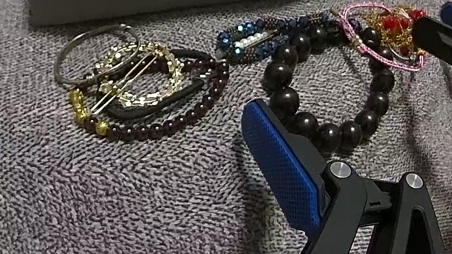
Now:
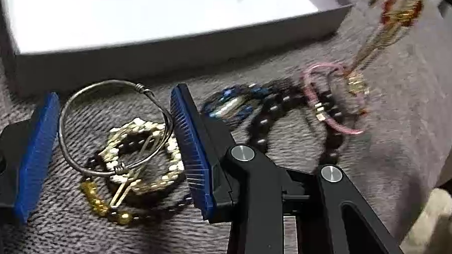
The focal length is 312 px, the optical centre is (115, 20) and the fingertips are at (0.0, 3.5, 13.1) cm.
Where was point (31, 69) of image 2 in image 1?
out of view
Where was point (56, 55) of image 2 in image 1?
out of view
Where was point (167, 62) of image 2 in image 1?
out of view
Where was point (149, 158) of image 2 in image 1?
[143, 73]
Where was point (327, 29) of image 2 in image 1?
out of view
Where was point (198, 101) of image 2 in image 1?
[216, 33]
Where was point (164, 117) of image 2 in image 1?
[171, 42]
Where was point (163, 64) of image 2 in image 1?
out of view
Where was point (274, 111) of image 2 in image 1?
[303, 43]
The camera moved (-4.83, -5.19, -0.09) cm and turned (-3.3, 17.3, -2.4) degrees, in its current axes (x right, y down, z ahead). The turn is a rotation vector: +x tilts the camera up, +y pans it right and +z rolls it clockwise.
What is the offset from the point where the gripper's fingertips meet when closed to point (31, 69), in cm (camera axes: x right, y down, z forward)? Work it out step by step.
Same point in image 1: out of view, so can't triangulate
Depth by eye ≈ 15.4 cm
Right of the camera ≈ -4.3 cm
Down from the camera ≈ 2.5 cm
From the fingertips = (right, down, depth) - fingertips = (-4.3, 2.5, 15.4) - (0.0, 3.5, 13.1) = (-4.3, -1.0, 2.3) cm
Between the fingers? no
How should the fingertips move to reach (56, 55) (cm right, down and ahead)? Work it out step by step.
Same point in image 1: out of view, so can't triangulate
Depth by eye ≈ 15.1 cm
Right of the camera = (x - centre x) · depth / focal length = (56 - 115) · 15.1 / 312 = -2.9 cm
Down from the camera = (y - centre y) · depth / focal length = (55 - 20) · 15.1 / 312 = 1.7 cm
From the fingertips = (right, down, depth) - fingertips = (-2.9, 1.7, 15.1) - (0.0, 3.5, 13.1) = (-2.9, -1.8, 2.0) cm
Between the fingers? no
